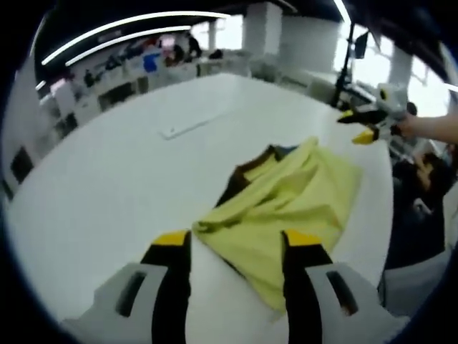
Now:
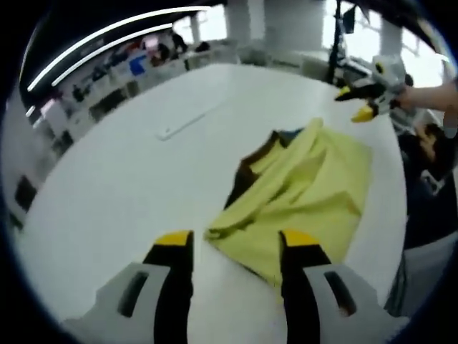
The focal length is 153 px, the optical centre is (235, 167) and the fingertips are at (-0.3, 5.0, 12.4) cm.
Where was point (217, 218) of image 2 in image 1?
[207, 214]
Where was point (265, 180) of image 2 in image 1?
[255, 187]
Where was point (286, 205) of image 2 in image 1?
[271, 211]
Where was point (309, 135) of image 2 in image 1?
[303, 151]
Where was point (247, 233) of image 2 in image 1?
[233, 232]
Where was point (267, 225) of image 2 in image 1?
[251, 227]
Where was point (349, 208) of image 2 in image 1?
[332, 221]
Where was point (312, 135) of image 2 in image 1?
[305, 152]
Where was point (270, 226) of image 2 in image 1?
[254, 228]
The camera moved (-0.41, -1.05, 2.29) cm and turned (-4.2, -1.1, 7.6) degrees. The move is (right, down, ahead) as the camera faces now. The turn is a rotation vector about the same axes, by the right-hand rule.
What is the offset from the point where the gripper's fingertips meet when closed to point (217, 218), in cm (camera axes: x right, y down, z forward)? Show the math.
In image 1: (207, 214)
Lens distortion: small
Corrected for the turn = (207, 214) rotated by (4.2, 1.1, -7.6) degrees = (216, 205)
Disparity in y = 205 - 218 = -13 px
Pixels from centre = 205 - 167 = 38 px
Depth = (focal length * move down - pixels from centre * move ahead) / disparity = (153 * (-1.05) - 38 * 2.29) / (-13) = (-160.65 - 87.02) / (-13) = -247.67 / (-13) = 19.1 cm
Right of the camera ≈ -2.3 cm
Down from the camera ≈ 6.6 cm
Offset = (right, down, depth) - fingertips = (-2.3, 6.6, 19.1) - (-0.3, 5.0, 12.4) = (-2.0, 1.6, 6.7) cm
Between the fingers? no
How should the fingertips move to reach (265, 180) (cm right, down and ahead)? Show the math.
In image 1: (255, 187)
Lens distortion: small
Corrected for the turn = (255, 187) rotated by (4.2, 1.1, -7.6) degrees = (260, 173)
Disparity in y = 173 - 180 = -7 px, too small to triangulate
Estimated depth ≈ 22.2 cm
Right of the camera = (x - centre x) * depth / focal length = (265 - 235) * 22.2 / 153 = 4.4 cm
Down from the camera = (y - centre y) * depth / focal length = (180 - 167) * 22.2 / 153 = 1.9 cm
Offset = (right, down, depth) - fingertips = (4.4, 1.9, 22.2) - (-0.3, 5.0, 12.4) = (4.7, -3.1, 9.8) cm
Between the fingers? no
